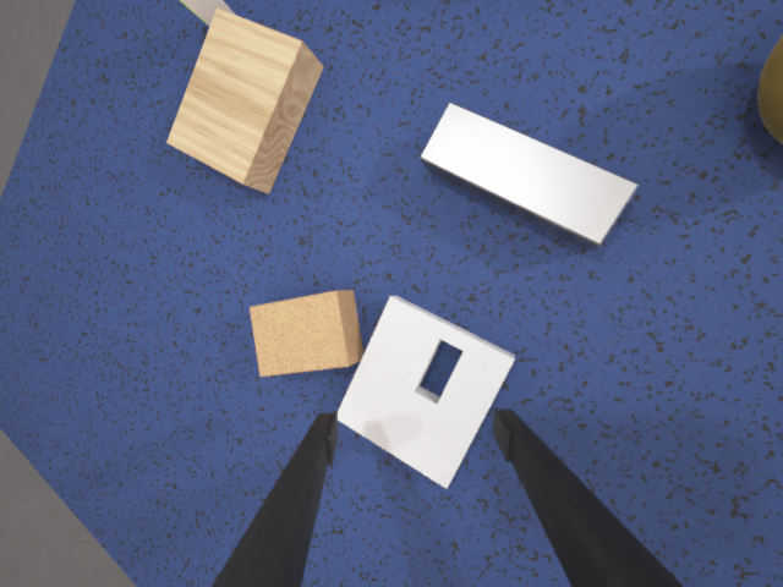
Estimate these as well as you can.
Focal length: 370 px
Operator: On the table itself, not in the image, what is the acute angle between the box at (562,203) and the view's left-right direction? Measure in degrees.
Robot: 30
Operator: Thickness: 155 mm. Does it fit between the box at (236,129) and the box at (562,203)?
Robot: No
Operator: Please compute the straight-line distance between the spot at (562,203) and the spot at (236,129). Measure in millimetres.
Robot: 161
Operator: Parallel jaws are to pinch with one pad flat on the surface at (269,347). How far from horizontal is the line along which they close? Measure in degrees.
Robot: 90
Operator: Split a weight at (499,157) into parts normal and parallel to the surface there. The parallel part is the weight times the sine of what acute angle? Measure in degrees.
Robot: 0
